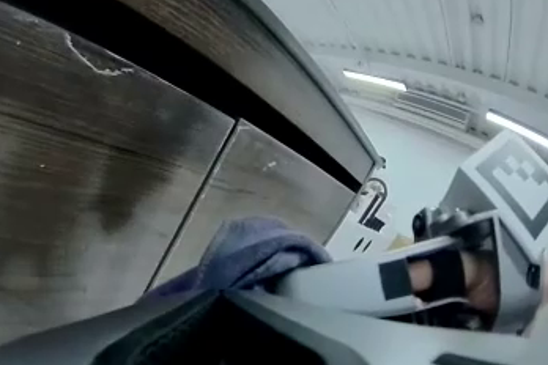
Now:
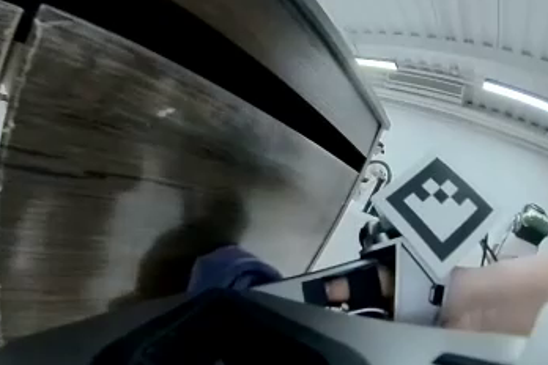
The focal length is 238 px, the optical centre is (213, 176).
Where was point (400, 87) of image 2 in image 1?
[407, 107]
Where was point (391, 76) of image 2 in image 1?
[399, 96]
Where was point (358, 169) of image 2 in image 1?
[354, 188]
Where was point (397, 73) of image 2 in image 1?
[406, 93]
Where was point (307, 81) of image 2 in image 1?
[334, 146]
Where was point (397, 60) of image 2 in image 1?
[407, 81]
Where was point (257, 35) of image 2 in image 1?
[317, 130]
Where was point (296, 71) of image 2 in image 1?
[330, 142]
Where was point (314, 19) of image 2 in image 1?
[343, 115]
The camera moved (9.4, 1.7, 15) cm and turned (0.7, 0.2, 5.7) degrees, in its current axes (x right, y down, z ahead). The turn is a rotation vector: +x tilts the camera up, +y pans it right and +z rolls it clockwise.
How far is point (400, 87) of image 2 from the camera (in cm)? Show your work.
Same point in image 1: (407, 107)
Lens distortion: too large to triangulate
Depth ≈ 326.4 cm
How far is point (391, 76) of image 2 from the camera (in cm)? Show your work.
Same point in image 1: (399, 96)
Lens distortion: too large to triangulate
Depth ≈ 330.8 cm
